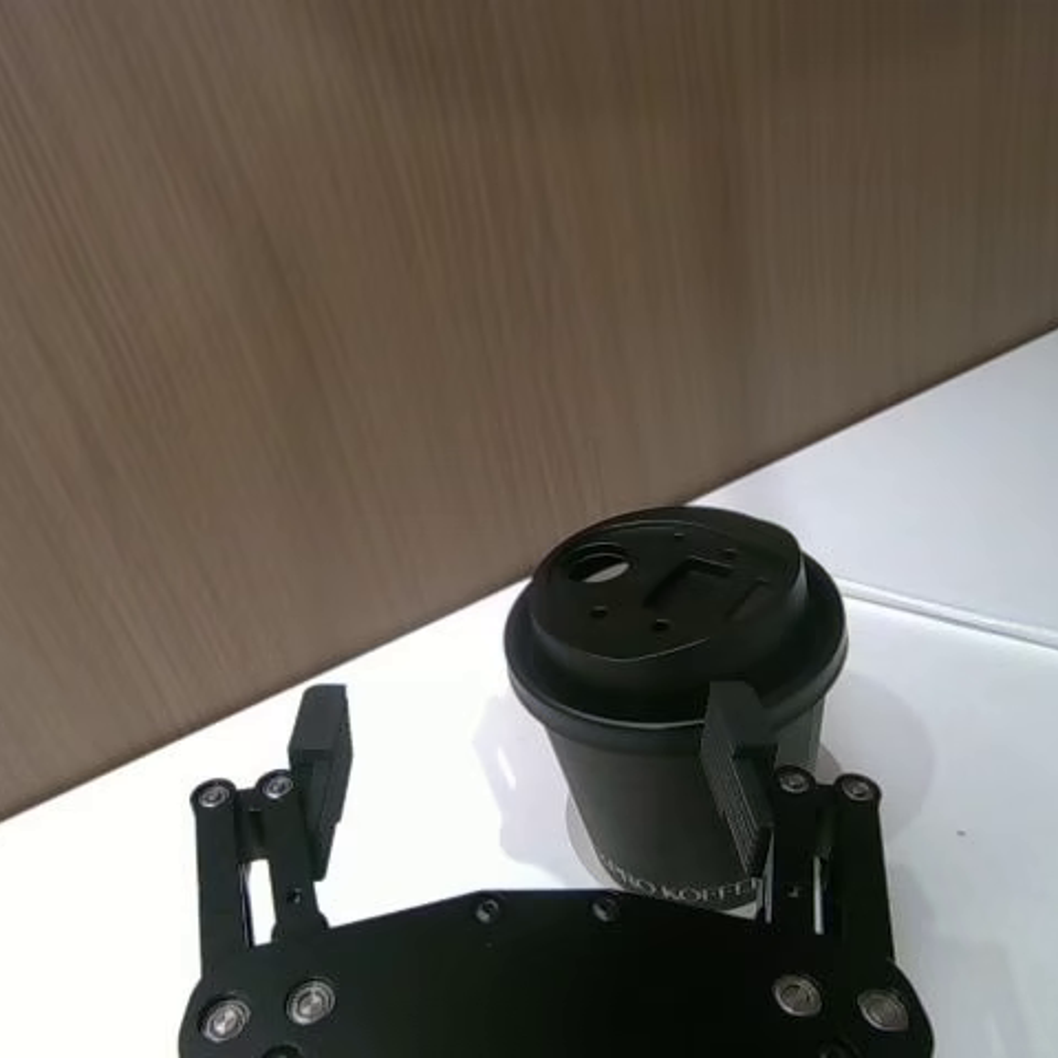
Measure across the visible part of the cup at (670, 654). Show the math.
Actual span ≈ 10.5 cm
Endpoints: (608, 872), (713, 509)
Span in pixels = √((713 - 608)² + (872 - 509)²) = 378 px
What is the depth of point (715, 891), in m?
0.229
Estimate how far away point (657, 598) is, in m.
0.211
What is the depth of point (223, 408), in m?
0.330
